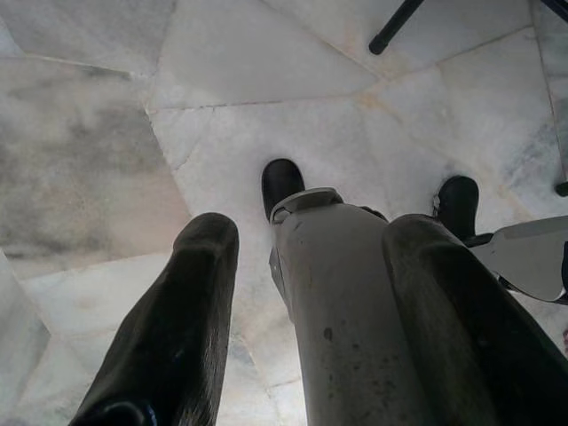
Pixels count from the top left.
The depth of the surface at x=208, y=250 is 3 in.
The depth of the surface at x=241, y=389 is 26 in.
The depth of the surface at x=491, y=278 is 3 in.
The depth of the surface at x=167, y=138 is 23 in.
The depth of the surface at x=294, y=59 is 22 in.
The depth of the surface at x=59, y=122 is 22 in.
